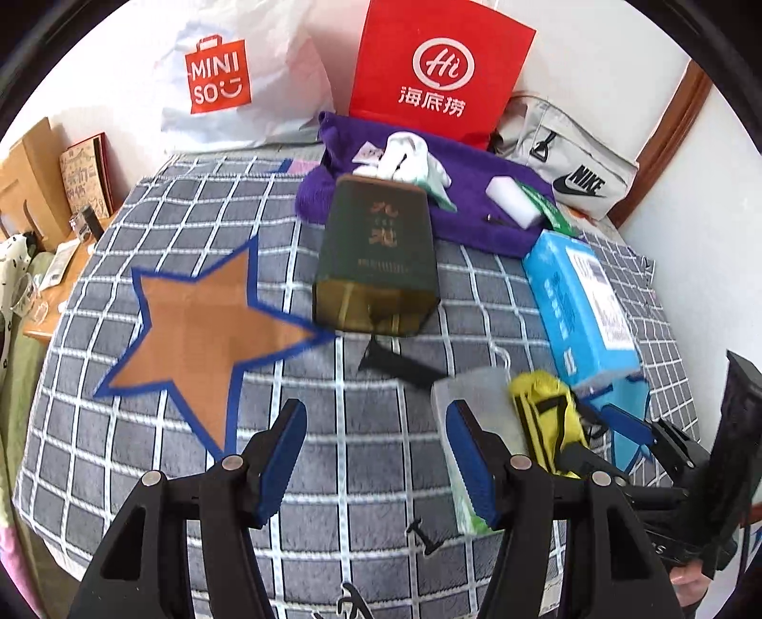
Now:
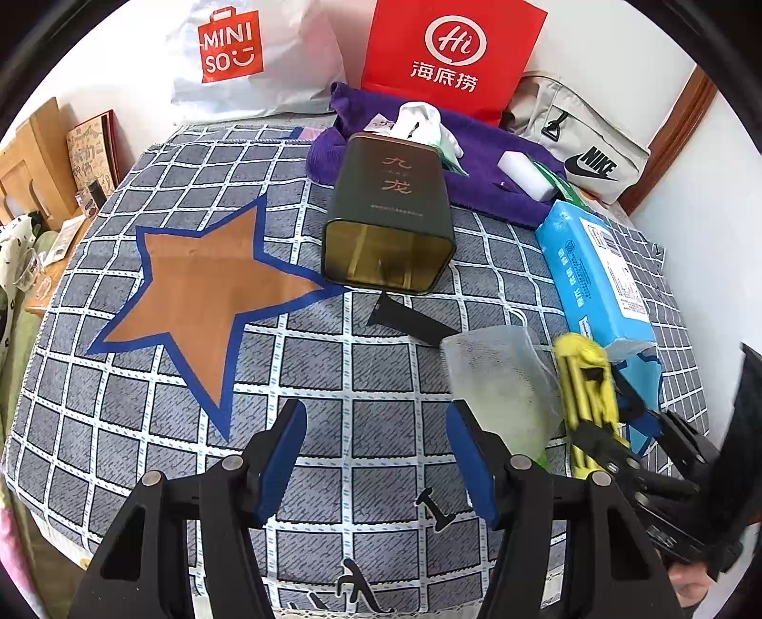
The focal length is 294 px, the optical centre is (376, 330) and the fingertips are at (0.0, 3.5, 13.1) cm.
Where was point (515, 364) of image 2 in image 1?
[497, 405]
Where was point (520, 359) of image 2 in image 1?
[503, 399]
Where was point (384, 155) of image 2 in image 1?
[371, 201]
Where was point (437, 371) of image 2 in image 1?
[424, 412]
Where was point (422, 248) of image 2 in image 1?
[409, 294]
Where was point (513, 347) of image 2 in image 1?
[496, 389]
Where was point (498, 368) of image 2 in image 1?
[480, 411]
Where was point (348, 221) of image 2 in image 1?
[336, 278]
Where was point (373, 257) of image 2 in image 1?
[362, 302]
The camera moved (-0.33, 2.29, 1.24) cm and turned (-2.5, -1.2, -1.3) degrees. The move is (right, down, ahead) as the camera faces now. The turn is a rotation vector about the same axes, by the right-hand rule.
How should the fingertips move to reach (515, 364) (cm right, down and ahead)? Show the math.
Same point in image 1: (497, 405)
Lens distortion: too large to triangulate
Depth ≈ 17.1 cm
Right of the camera ≈ 8.8 cm
Down from the camera ≈ 2.1 cm
From the fingertips = (right, down, depth) − fingertips = (8.8, 2.1, 17.1) − (0.0, 3.5, 13.1) = (8.8, -1.4, 4.0) cm
Would the fingertips close on that exact spot? no
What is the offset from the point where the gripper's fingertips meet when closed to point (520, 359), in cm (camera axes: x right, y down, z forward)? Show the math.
Same point in image 1: (503, 399)
Lens distortion: too large to triangulate
Depth ≈ 17.3 cm
Right of the camera ≈ 9.3 cm
Down from the camera ≈ 1.8 cm
From the fingertips = (right, down, depth) − fingertips = (9.3, 1.8, 17.3) − (0.0, 3.5, 13.1) = (9.3, -1.7, 4.2) cm
Would the fingertips close on that exact spot? no
